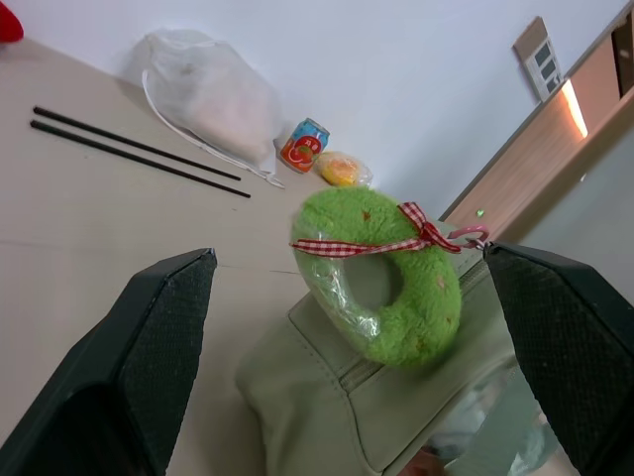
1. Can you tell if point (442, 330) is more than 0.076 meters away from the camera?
Yes
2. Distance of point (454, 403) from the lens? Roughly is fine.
0.15 meters
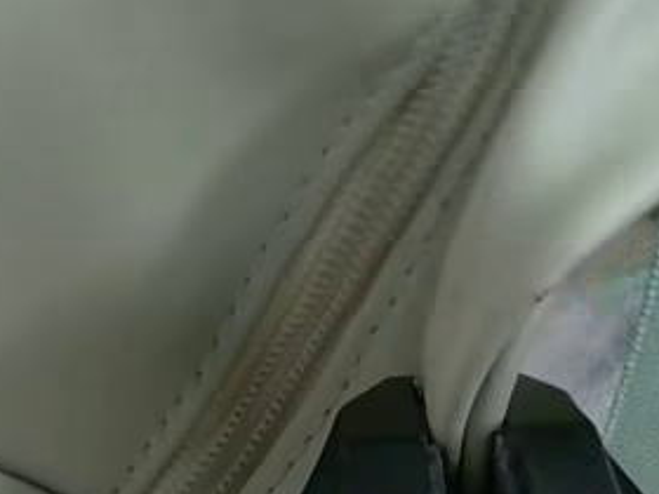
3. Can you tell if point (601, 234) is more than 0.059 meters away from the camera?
Yes
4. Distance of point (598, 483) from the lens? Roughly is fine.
0.07 meters
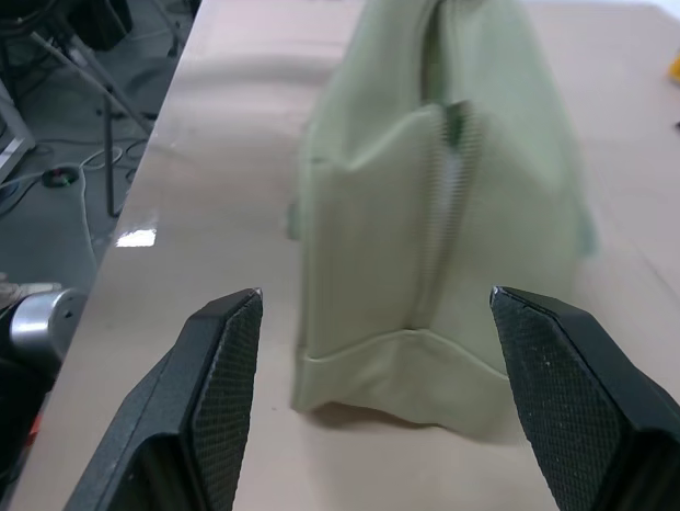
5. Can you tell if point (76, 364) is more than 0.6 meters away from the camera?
No
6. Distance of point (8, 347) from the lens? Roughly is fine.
0.33 meters
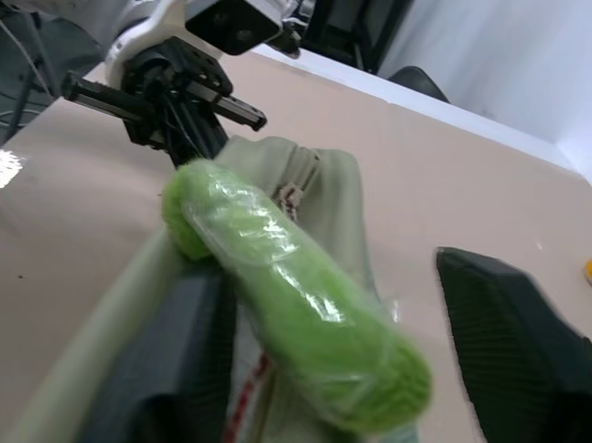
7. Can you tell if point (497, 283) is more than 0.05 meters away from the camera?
Yes
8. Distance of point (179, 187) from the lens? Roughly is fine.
0.09 meters
